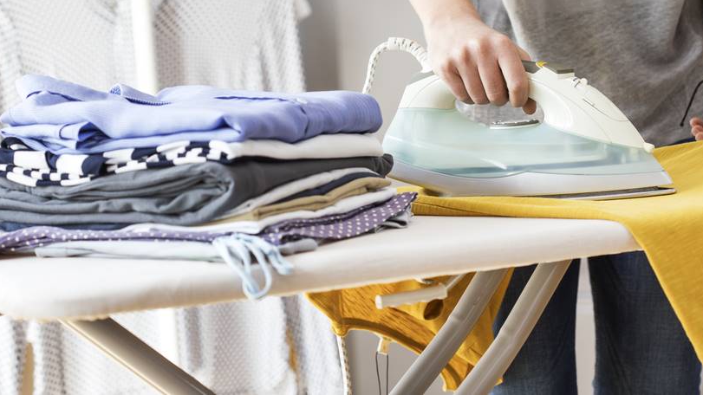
Let me know the depth of the folded gray garment located at <157, 193>. I need it in inches. Number only.
Answer: 43.5
What's the camera's distance to the folded light blue garment located at <175, 116>? I need it in inches. Number only.
Answer: 44.1
So is the steam iron further from the camera than 30 inches, would you say?
Answer: Yes.
How far is the white drawstring cord located at <244, 263> from me, looking through this camera? I need it in inches. Number only.
Answer: 38.8
What's the depth to the point at <17, 7>? I need it in inches. Number only.
Answer: 84.6
